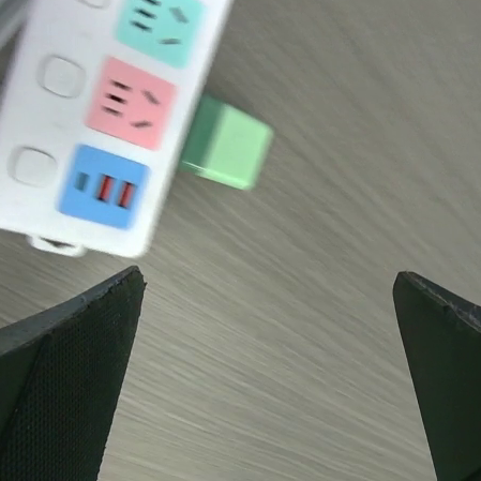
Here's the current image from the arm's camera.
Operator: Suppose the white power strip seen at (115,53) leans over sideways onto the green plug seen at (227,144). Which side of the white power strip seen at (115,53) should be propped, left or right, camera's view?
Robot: Right
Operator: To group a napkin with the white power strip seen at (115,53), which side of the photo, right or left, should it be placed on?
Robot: Left
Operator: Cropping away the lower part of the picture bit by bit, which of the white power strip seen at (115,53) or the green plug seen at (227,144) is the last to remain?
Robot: The white power strip
